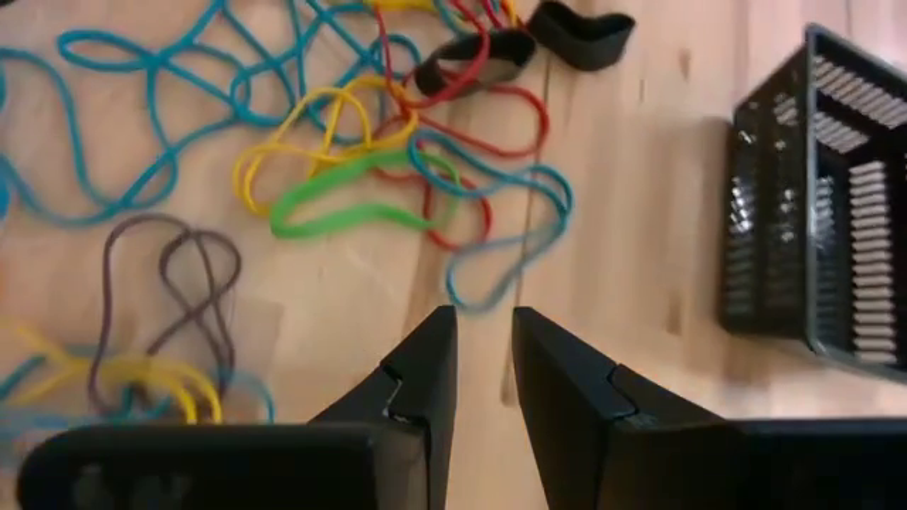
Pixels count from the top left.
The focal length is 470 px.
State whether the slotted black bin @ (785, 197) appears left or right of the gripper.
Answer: Pretty sure it's right.
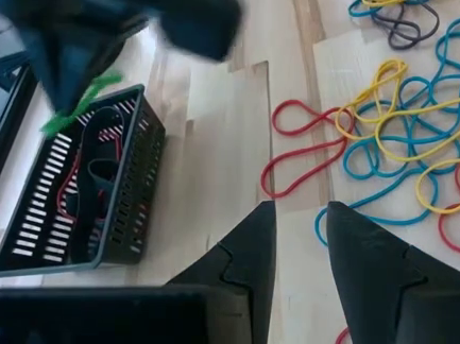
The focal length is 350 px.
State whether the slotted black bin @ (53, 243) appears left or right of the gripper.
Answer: Pretty sure it's left.
